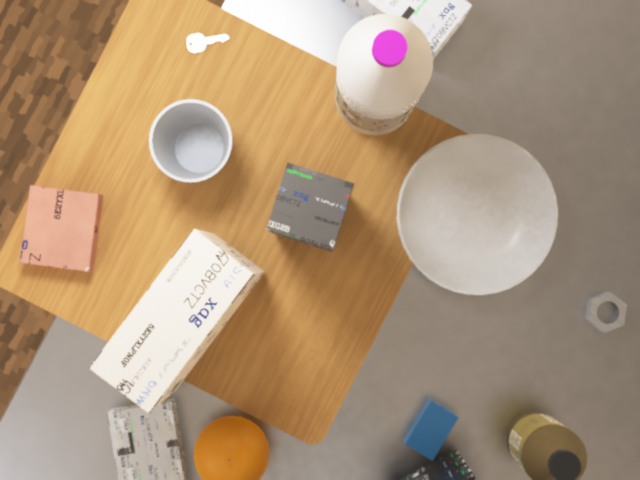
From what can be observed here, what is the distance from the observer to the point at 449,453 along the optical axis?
52.98 inches

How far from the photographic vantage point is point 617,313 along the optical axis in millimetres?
1337

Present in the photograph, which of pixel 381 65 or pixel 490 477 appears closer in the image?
pixel 381 65

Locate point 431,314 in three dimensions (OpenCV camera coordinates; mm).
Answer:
(123, 82, 1351)

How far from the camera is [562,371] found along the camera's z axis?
53.12 inches

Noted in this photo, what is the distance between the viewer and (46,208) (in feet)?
4.345

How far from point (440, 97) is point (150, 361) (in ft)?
1.485

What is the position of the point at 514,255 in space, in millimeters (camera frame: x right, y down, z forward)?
(213, 17, 1337)

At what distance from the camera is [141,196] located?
135.3 centimetres

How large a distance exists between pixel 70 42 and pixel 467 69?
37.22 inches

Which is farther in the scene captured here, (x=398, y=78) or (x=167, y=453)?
(x=167, y=453)

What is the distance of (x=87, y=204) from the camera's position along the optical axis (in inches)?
52.14

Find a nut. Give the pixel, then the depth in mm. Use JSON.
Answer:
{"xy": [617, 317], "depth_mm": 1332}

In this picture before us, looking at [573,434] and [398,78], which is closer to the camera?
[398,78]

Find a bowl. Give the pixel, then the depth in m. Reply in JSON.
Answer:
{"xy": [477, 214], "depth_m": 1.347}

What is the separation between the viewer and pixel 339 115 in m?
1.353

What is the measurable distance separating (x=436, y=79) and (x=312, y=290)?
27.1 centimetres

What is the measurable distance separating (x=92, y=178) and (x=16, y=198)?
2.527ft

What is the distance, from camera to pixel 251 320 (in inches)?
53.16
